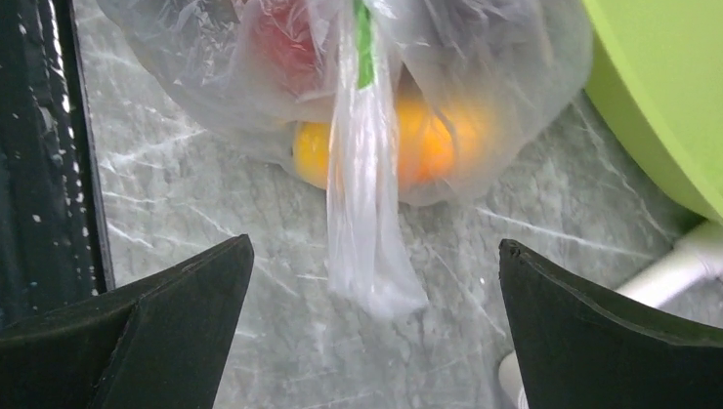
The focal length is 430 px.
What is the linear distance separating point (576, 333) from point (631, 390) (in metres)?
0.019

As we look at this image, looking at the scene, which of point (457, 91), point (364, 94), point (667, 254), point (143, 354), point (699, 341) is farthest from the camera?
point (667, 254)

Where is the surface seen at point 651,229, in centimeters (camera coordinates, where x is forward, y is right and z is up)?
(31.1, 22.3, -2.0)

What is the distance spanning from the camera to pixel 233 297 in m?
0.138

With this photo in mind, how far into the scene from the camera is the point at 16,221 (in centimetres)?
28.1

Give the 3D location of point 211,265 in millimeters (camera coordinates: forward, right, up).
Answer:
(121, -42, -17)

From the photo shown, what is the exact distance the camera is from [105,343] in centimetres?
7.8

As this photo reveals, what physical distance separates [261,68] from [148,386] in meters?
0.125

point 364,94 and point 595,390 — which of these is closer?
point 595,390

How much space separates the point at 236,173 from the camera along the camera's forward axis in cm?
28.9

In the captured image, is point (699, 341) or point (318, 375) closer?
point (699, 341)

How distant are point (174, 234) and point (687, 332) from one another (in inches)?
11.27

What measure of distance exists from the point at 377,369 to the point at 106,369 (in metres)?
0.253

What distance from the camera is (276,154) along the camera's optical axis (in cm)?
27.0

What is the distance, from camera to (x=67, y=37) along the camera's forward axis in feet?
0.904

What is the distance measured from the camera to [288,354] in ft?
0.992

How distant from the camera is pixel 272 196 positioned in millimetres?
292

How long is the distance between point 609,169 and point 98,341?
32.9 centimetres

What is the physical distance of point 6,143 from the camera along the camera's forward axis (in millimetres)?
277

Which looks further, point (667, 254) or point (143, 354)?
point (667, 254)

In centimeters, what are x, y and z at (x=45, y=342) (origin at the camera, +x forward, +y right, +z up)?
(6.5, -4.7, -2.0)

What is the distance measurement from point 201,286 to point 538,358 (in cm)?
9.1

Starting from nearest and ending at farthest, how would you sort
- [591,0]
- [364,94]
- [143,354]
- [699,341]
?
1. [699,341]
2. [143,354]
3. [364,94]
4. [591,0]
